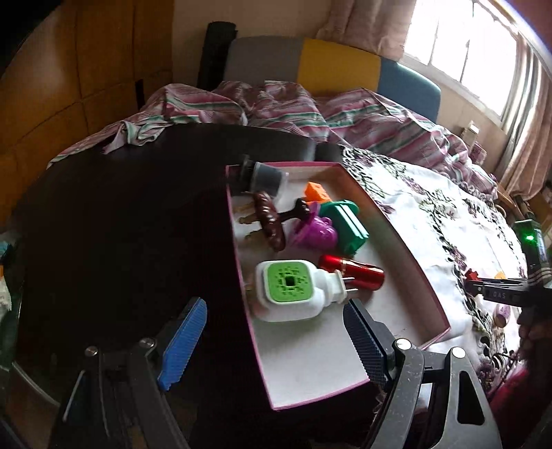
From where the picture was taken, pixel x=119, y=266 is about 20.5 cm away.
The segment joining pixel x=384, y=186 and pixel x=346, y=153 has a length of 12.2 cm.
The depth of pixel x=385, y=125 is 58.3 cm.
Looking at pixel x=346, y=153 and pixel x=95, y=225, the one further back is pixel x=346, y=153.
Measured from the camera, pixel x=384, y=186 is 37.5 cm away.
From the viewpoint of this photo, pixel x=306, y=192 is 29.3 cm away.
The camera sees pixel x=263, y=196 at a depth of 20.3 cm.
A straight line from pixel x=95, y=225 to pixel x=385, y=125 would be 83.9 cm long.
